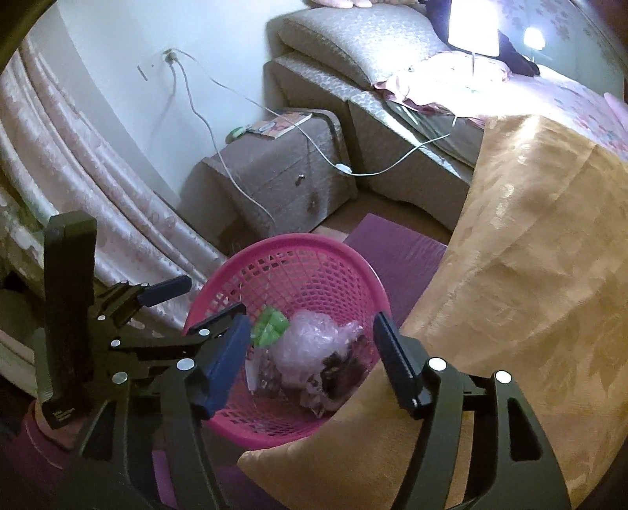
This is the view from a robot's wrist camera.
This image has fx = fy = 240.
What's the 3D distance the dark crumpled wrapper at column 342, row 369 to the green wrapper at column 269, row 326, in millimetres?

97 mm

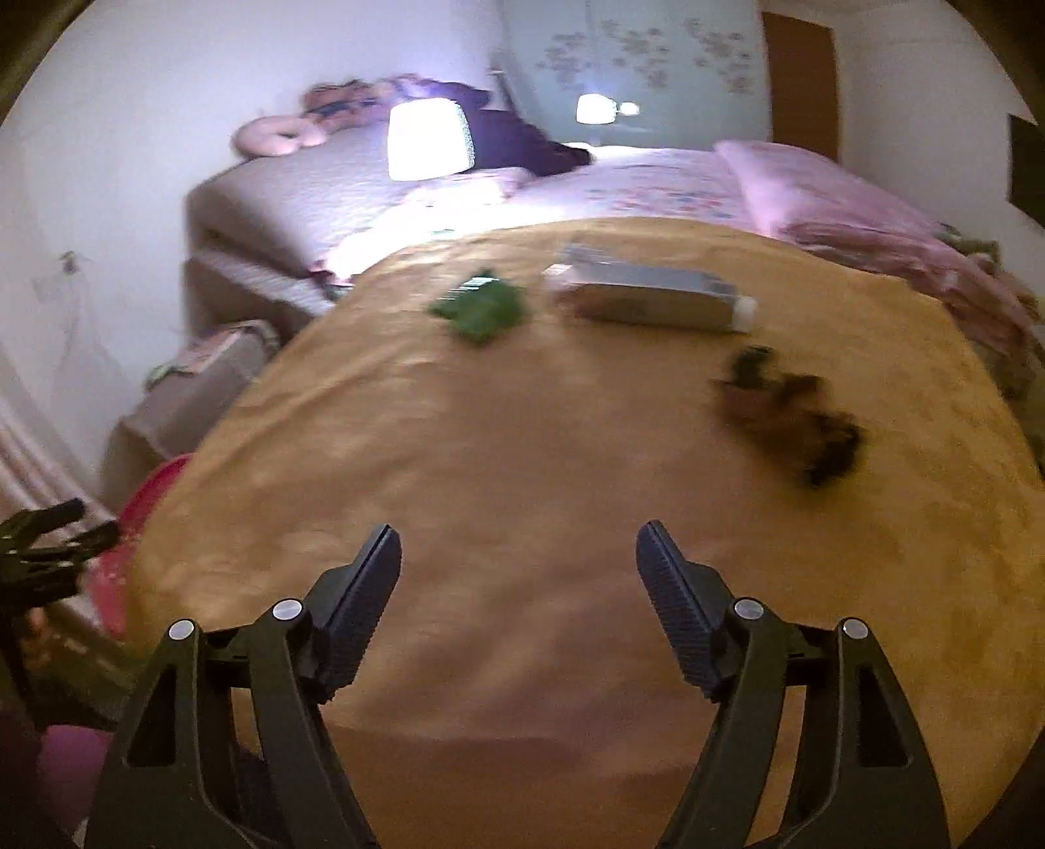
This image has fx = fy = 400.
What's the 3D distance the long white-and-tan carton at column 653, row 293 to the crumpled green wrapper at column 483, row 309, in millimetres?

102 mm

